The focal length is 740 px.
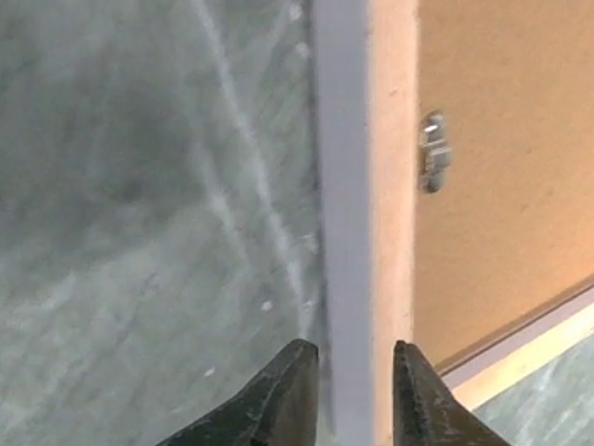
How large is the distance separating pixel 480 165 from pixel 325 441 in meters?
0.101

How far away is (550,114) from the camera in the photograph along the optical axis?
22.4cm

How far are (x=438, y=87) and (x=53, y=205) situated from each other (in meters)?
0.099

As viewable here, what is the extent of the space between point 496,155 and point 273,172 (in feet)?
0.238

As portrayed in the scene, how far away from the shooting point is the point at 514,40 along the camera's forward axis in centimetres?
20.2

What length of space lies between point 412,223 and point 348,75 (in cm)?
4.3

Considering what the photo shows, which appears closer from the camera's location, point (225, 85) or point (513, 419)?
point (225, 85)

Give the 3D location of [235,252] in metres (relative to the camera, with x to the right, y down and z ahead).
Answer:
(-0.015, 0.008, 0.187)

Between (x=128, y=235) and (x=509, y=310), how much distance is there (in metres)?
0.141

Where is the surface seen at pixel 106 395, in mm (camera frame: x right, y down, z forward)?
(-45, 42, 180)

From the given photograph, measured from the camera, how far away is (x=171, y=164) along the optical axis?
0.551 ft

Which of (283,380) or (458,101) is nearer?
(283,380)

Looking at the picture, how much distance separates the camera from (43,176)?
6.04 inches

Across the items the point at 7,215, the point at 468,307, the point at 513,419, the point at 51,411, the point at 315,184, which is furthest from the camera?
the point at 513,419

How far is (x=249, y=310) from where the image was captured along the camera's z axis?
0.646ft

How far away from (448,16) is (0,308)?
4.88 inches

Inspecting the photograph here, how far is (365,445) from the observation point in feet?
0.730

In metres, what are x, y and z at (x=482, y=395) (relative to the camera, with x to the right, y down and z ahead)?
(0.065, 0.061, 0.249)

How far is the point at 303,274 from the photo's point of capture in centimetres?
20.3

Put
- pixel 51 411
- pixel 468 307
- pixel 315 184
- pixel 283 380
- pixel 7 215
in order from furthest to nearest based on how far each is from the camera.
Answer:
pixel 468 307
pixel 315 184
pixel 51 411
pixel 7 215
pixel 283 380

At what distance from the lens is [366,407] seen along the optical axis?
0.214 m

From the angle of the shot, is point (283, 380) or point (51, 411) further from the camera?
point (51, 411)

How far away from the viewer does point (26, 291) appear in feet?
0.523
